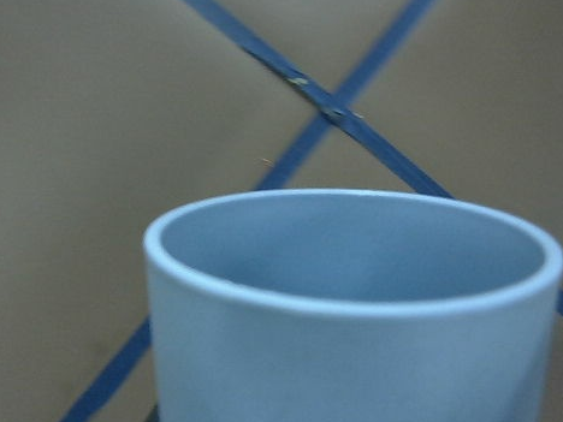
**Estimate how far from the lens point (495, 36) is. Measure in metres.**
Approximately 0.280 m.

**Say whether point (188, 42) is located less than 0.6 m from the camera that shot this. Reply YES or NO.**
YES

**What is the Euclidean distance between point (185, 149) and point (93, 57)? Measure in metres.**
The distance is about 0.058 m.

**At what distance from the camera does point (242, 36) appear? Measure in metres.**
Point (242, 36) sits about 0.259 m away.

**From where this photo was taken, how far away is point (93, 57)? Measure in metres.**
I'd estimate 0.247 m.

